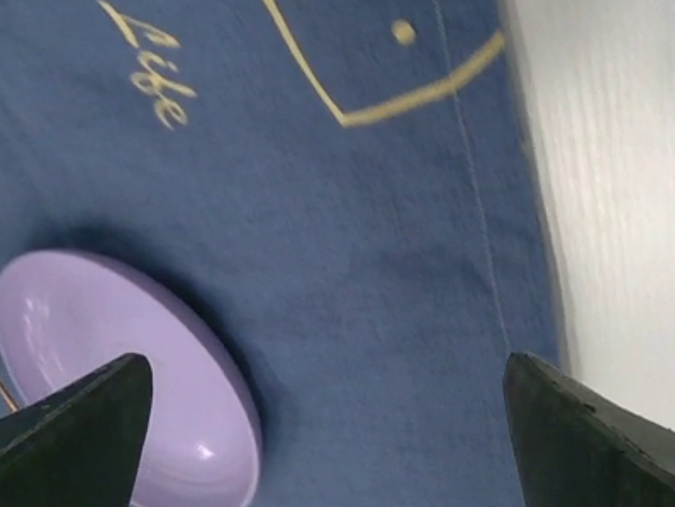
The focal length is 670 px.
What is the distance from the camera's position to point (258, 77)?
0.272 metres

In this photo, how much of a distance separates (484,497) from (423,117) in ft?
0.638

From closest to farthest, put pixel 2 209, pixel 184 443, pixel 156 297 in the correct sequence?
pixel 156 297, pixel 2 209, pixel 184 443

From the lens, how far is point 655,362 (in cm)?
25.4

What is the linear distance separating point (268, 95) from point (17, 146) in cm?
17.0

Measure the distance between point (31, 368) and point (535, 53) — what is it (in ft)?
1.253

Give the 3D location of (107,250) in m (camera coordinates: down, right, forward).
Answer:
(-0.002, -0.128, 0.370)

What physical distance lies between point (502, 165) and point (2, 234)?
0.317m

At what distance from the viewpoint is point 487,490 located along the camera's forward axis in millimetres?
323

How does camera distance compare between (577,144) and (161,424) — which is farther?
(161,424)

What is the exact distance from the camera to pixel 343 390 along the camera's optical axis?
337 mm

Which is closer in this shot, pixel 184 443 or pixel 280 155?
pixel 280 155

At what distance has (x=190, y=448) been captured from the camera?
429 mm

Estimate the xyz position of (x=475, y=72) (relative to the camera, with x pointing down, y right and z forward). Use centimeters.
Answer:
(-6.2, 4.8, 23.0)

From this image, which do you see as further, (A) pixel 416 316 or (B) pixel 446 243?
(A) pixel 416 316

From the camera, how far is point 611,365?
264 millimetres

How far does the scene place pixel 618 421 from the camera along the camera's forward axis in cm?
10.1

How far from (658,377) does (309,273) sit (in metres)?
0.153

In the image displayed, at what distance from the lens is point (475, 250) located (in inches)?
10.36

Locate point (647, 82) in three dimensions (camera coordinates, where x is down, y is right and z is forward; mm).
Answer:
(-54, 98, 210)

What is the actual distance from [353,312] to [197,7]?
146 millimetres

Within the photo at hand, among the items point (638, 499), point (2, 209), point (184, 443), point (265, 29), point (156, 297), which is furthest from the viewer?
point (184, 443)

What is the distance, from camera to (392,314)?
29.7 cm
